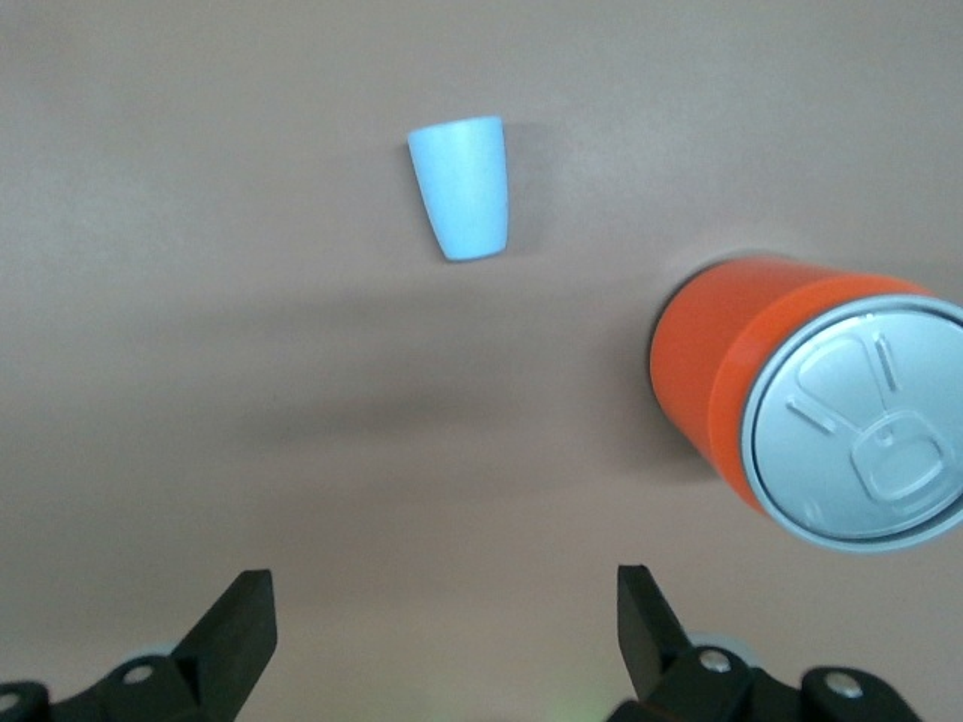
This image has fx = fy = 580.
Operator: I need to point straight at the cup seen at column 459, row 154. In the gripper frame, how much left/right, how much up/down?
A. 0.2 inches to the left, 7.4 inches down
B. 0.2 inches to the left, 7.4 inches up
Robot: B
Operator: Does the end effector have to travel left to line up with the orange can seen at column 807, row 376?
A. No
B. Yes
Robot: A
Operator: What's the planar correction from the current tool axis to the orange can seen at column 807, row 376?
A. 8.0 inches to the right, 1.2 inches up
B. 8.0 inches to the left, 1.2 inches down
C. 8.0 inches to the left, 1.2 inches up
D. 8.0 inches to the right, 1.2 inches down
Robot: A
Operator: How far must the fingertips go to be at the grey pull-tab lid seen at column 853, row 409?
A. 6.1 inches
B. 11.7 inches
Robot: B
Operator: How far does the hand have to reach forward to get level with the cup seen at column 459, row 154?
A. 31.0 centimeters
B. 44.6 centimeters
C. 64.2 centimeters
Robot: A
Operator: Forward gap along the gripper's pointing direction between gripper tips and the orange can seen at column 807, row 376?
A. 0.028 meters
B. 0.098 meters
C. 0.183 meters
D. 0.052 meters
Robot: C
